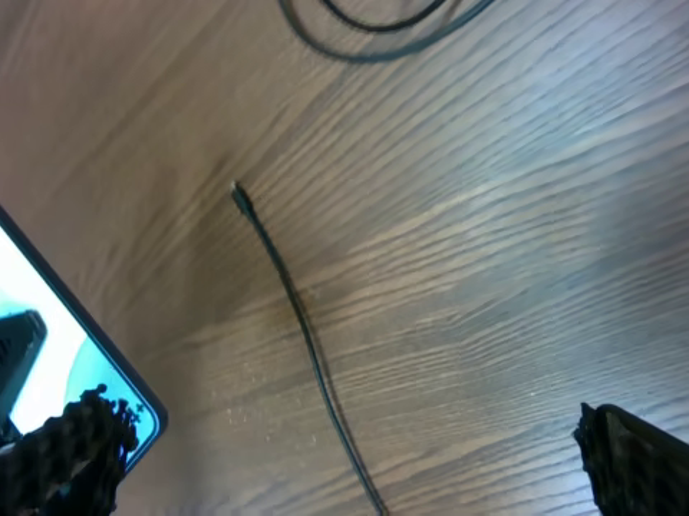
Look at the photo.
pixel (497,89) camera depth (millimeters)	278
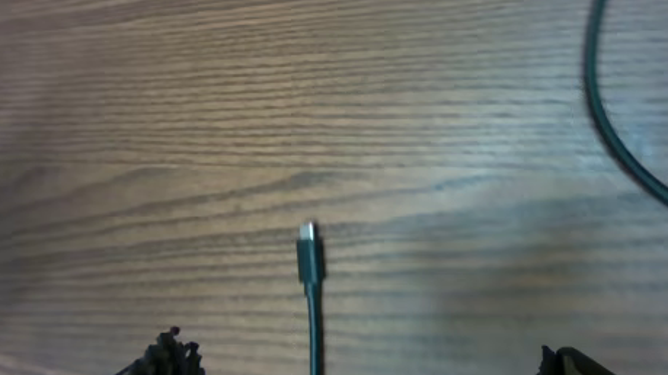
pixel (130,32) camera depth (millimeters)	273
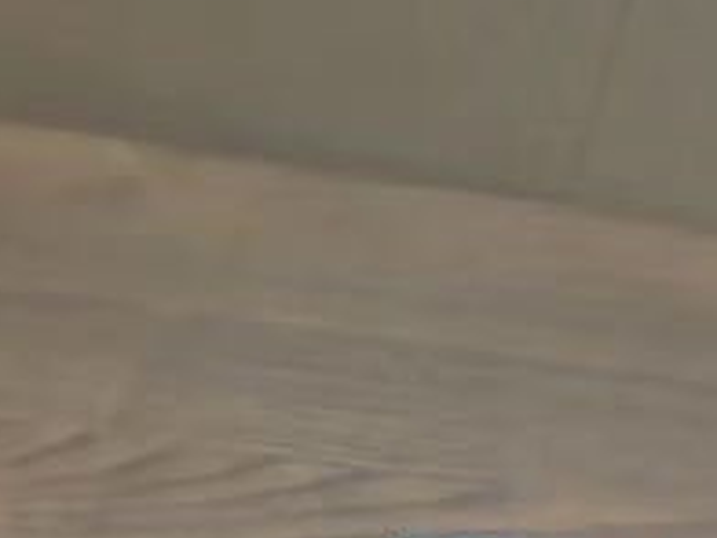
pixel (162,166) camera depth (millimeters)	599
